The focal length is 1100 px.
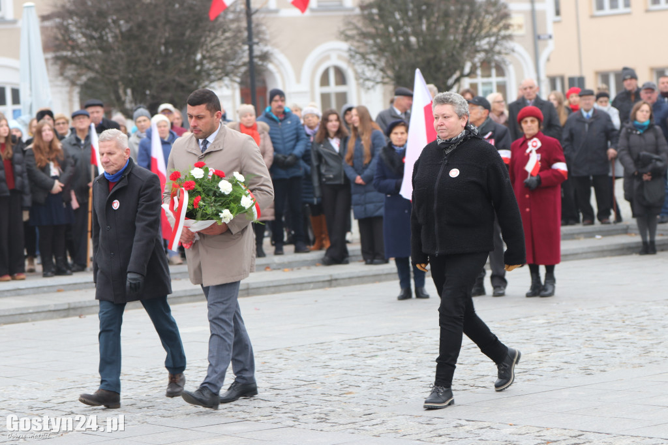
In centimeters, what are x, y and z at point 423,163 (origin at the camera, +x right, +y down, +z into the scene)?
(60, -40, 744)

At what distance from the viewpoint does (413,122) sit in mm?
12352

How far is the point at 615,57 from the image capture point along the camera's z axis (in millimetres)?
49062

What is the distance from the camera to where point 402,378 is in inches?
313

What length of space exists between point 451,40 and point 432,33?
59cm

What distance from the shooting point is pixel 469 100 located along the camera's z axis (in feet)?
40.5

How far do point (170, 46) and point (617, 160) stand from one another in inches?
490

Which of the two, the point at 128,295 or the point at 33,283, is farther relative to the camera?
the point at 33,283

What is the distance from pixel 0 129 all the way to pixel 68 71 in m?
15.0

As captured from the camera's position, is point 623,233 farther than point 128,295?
Yes

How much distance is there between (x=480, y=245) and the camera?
716 centimetres

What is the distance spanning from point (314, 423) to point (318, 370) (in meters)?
1.74

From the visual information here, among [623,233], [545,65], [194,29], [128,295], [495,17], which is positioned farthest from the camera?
[545,65]

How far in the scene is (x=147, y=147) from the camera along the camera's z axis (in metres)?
15.2

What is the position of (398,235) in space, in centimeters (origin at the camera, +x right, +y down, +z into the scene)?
(74, 14, 1251)

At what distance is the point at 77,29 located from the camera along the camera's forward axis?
27.1 meters

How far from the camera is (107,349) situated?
7.49m

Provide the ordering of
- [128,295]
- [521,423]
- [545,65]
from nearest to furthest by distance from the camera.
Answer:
[521,423]
[128,295]
[545,65]

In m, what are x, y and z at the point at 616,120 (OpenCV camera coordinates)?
(4.96, -1.79, 19.36)

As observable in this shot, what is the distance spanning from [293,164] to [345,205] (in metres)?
1.05

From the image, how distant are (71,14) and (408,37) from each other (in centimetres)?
1110

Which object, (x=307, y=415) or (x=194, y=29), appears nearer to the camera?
(x=307, y=415)

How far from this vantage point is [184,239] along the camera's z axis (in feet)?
23.8
